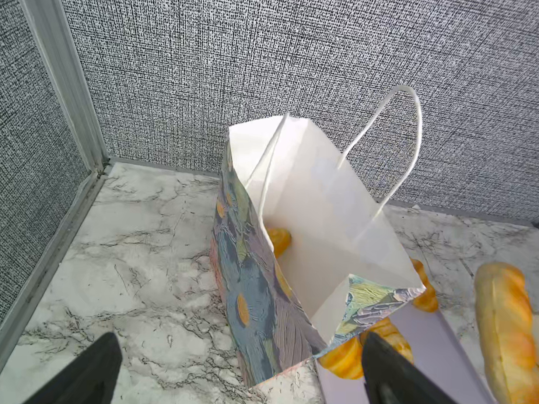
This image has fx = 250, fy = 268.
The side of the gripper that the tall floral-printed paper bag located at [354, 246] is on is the right.
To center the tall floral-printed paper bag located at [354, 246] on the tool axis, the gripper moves 0.125 m right and 0.065 m down.
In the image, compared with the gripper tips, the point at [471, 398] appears lower.
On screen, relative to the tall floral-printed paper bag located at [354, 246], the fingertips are lower.
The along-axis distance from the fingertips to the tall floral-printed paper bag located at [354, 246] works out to 0.152 m.
